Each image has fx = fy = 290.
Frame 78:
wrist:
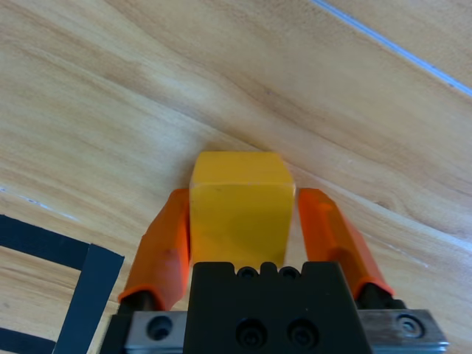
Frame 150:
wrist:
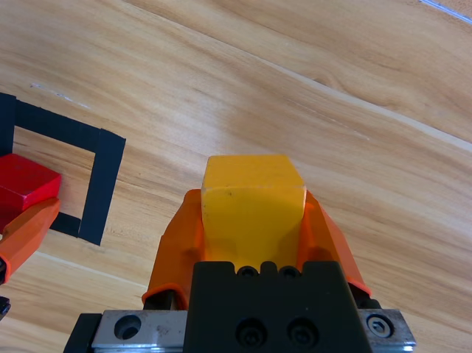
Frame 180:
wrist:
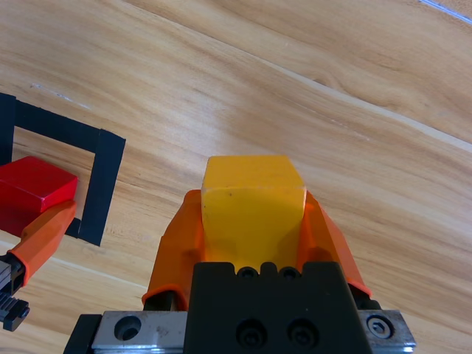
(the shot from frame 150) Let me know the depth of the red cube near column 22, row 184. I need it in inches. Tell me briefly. In camera coordinates, the red cube near column 22, row 184 has a depth of 7.8 in.
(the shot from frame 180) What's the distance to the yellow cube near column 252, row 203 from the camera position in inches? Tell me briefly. Measured from the camera, the yellow cube near column 252, row 203 is 4.4 in away.
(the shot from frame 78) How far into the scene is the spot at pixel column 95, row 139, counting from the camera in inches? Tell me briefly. The depth of the spot at pixel column 95, row 139 is 5.4 in.
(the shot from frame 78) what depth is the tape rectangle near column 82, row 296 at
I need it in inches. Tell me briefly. The tape rectangle near column 82, row 296 is at a depth of 6.7 in.
